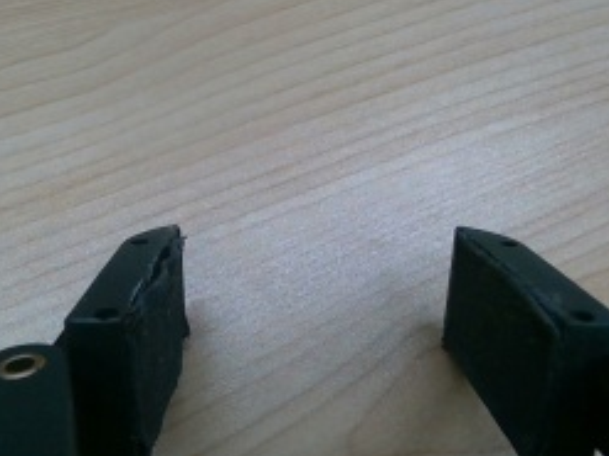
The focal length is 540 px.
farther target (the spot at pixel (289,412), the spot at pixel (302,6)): The spot at pixel (302,6)
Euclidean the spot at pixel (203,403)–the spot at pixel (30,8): 13.2 cm
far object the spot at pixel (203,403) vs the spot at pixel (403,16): The spot at pixel (403,16)
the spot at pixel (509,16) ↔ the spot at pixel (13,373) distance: 16.3 cm
